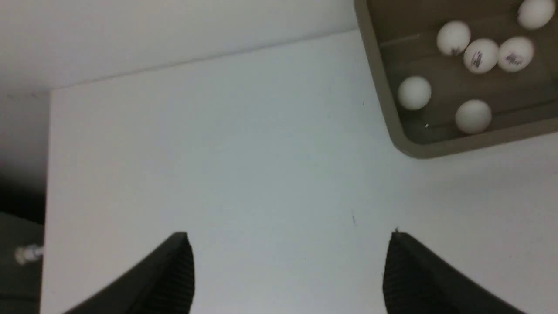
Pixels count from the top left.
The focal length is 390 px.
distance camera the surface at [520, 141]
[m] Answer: 0.481 m.
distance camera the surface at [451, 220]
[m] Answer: 0.463 m.
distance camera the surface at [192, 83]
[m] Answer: 0.558 m.
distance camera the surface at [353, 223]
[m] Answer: 0.475 m.
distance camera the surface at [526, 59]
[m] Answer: 0.479 m.
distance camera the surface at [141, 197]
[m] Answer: 0.518 m.
